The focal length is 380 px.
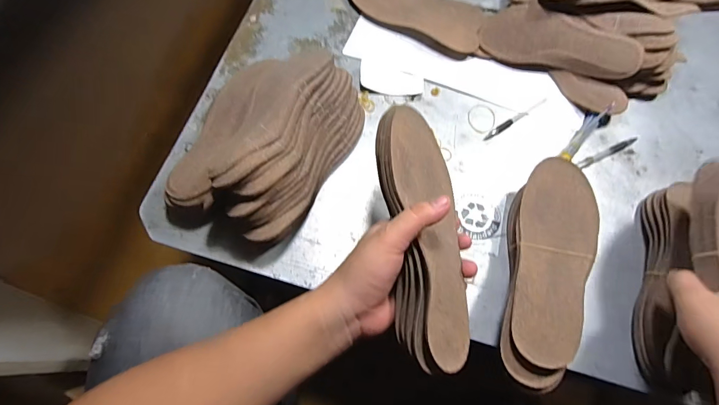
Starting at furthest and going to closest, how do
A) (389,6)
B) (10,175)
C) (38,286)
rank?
(38,286) → (10,175) → (389,6)

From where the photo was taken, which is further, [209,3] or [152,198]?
[209,3]

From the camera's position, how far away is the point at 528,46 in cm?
58.6

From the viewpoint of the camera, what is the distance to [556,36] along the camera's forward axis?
57.6cm

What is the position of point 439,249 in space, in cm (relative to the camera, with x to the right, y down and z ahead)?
(7.9, 4.6, 37.5)

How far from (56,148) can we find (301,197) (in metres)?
0.792

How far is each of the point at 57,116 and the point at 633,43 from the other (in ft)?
3.871

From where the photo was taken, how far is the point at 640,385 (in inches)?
17.80

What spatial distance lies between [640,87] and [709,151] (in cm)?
14.1

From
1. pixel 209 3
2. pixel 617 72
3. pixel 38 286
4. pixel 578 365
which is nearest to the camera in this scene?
pixel 578 365

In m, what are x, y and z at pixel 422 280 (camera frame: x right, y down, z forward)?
(0.057, 0.071, 0.345)

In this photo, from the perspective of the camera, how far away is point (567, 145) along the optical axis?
56.5 cm

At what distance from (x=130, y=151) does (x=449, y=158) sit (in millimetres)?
917

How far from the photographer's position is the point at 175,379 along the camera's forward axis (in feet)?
1.041

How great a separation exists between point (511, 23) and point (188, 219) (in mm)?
567

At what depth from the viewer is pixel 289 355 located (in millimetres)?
331

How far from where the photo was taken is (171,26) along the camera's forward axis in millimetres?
1208

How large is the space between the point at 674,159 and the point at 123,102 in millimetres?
1227

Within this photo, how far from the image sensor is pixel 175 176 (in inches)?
18.92

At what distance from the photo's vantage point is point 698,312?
13.83 inches

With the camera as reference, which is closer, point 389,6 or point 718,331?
point 718,331

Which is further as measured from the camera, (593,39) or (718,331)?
(593,39)

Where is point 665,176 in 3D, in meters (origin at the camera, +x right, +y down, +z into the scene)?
(0.455, -0.038, 0.561)
